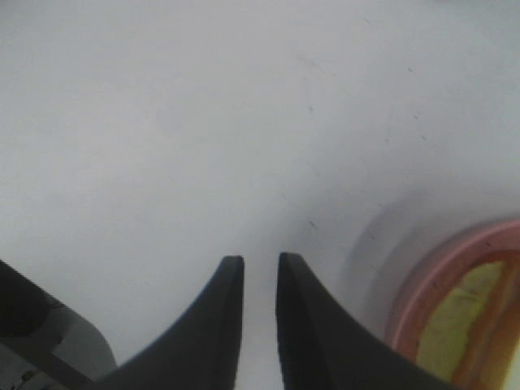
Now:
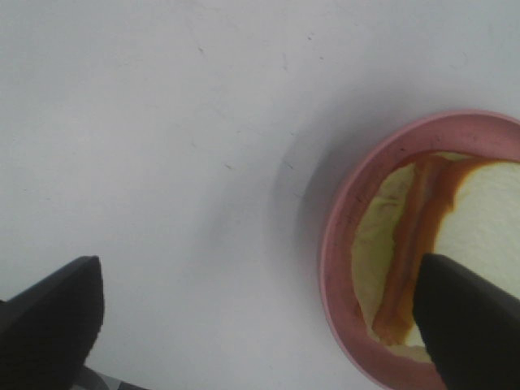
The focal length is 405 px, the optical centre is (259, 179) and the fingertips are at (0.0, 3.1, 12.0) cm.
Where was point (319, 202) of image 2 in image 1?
[394, 278]
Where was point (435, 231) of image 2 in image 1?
[515, 343]
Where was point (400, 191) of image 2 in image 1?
[483, 287]
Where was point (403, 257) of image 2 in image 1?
[475, 356]
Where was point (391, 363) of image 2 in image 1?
out of view
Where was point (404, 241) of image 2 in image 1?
[478, 340]
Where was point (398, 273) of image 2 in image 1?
[467, 371]
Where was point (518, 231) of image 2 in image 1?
out of view
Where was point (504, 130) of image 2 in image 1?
out of view
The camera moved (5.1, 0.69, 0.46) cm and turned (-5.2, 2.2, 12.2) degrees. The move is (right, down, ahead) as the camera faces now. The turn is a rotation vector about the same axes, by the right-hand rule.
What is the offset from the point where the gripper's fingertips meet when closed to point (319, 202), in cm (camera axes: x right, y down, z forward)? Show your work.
Same point in image 1: (394, 278)
Lens distortion: small
Without the rotation = (394, 278) rotated by (5.2, -2.2, -12.2) degrees = (389, 211)
Parallax in x = 389 - 319 = 70 px
Pixels from centre = 389 - 259 = 130 px
Depth = (focal length * move right - pixels from centre * move ahead) / parallax = (405 * 5.1 - 130 * 0.46) / 70 = (2065.5 - 59.8) / 70 = 2005.7 / 70 = 28.7 cm
Right of the camera = (x - centre x) * depth / focal length = (319 - 259) * 28.7 / 405 = 4.3 cm
Down from the camera = (y - centre y) * depth / focal length = (202 - 179) * 28.7 / 405 = 1.6 cm
Offset = (right, down, depth) - fingertips = (4.3, 1.6, 28.7) - (0.0, 3.1, 12.0) = (4.3, -1.5, 16.7) cm
If I closed now, would that point be between the fingertips? no
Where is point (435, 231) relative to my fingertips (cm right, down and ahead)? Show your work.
Same point in image 1: (515, 343)
Lens distortion: small
Without the rotation = (515, 343) rotated by (5.2, -2.2, -12.2) degrees = (511, 246)
Parallax in x = 511 - 435 = 76 px
Pixels from centre = 511 - 259 = 252 px
Depth = (focal length * move right - pixels from centre * move ahead) / parallax = (405 * 5.1 - 252 * 0.46) / 76 = (2065.5 - 115.92) / 76 = 1949.58 / 76 = 25.7 cm
Right of the camera = (x - centre x) * depth / focal length = (435 - 259) * 25.7 / 405 = 11.2 cm
Down from the camera = (y - centre y) * depth / focal length = (231 - 179) * 25.7 / 405 = 3.3 cm
Offset = (right, down, depth) - fingertips = (11.2, 3.3, 25.7) - (0.0, 3.1, 12.0) = (11.2, 0.2, 13.7) cm
If I closed now, would that point be between the fingertips? no
